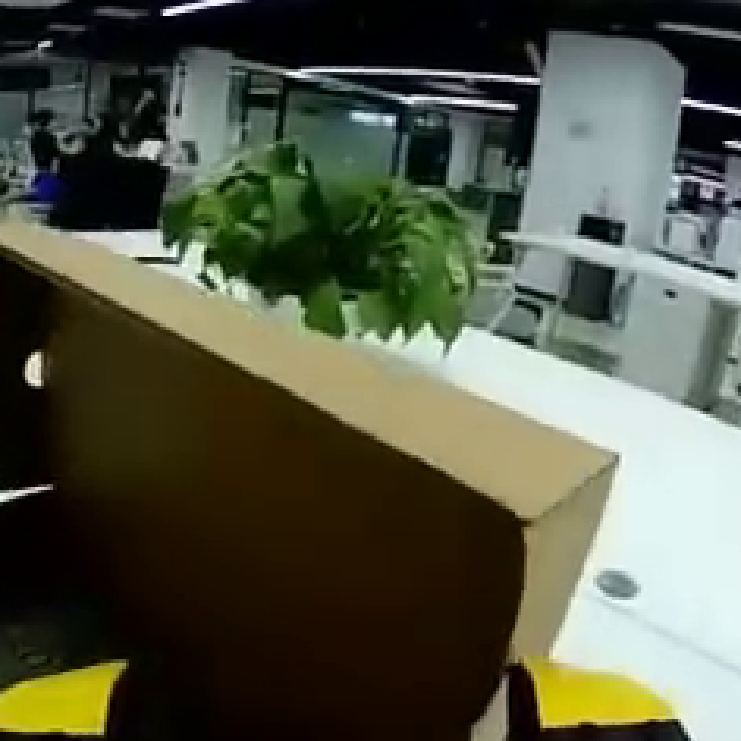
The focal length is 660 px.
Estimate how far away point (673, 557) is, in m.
0.531
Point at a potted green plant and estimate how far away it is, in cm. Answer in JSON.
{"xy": [381, 259], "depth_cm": 69.5}
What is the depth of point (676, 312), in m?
2.787
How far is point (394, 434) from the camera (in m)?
0.119
